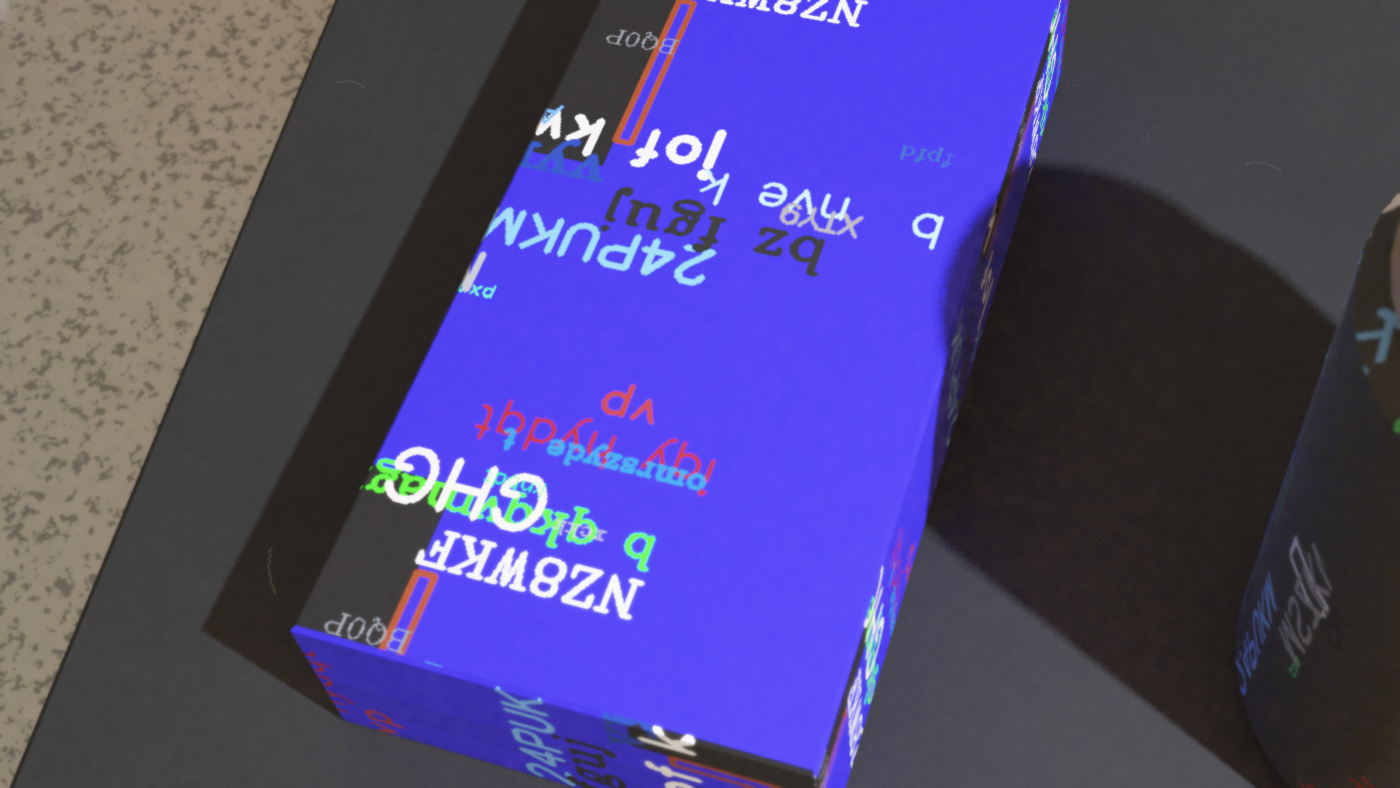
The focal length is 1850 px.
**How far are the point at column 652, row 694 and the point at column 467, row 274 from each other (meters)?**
0.090 meters

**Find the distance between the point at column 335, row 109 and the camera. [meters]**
0.408 meters

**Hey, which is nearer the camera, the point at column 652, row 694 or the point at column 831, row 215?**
The point at column 652, row 694

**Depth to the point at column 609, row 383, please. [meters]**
0.317 meters

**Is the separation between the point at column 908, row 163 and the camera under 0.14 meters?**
Nope

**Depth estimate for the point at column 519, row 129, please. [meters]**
0.400 meters

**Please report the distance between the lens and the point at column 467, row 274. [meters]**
0.332 meters

